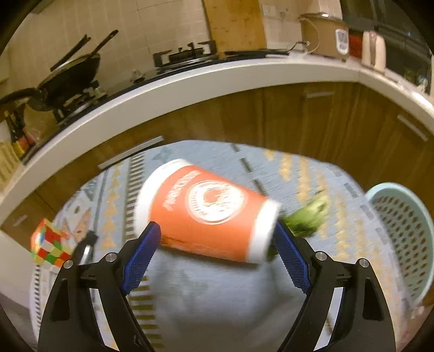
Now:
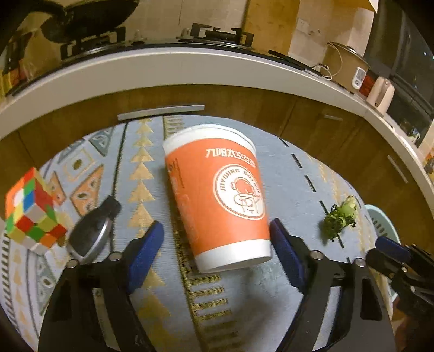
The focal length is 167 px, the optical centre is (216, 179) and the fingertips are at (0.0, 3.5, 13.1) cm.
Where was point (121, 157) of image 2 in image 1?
[100, 200]
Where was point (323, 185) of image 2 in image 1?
[282, 185]
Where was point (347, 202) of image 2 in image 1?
[312, 201]
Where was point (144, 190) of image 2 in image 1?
[110, 223]
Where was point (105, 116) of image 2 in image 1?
[91, 168]
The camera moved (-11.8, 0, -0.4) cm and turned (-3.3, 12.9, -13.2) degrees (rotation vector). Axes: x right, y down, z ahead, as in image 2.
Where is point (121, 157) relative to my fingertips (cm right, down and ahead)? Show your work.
Match in image 1: (100, 200)
Lens distortion: too large to triangulate
Depth ≈ 17.8 cm
Right of the camera ≈ -11.6 cm
Down from the camera ≈ -2.6 cm
Offset = (right, down, depth) - fingertips = (-11.6, -2.6, 17.8) - (0.0, 3.5, 13.1) = (-11.6, -6.1, 4.7) cm
Between the fingers? no
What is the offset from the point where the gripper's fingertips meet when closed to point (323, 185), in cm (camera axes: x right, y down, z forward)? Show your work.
Match in image 1: (282, 185)
Lens distortion: too large to triangulate
Depth ≈ 19.7 cm
Right of the camera ≈ 14.8 cm
Down from the camera ≈ 0.9 cm
Offset = (right, down, depth) - fingertips = (14.8, 0.9, 19.7) - (0.0, 3.5, 13.1) = (14.8, -2.6, 6.6) cm
Between the fingers? no
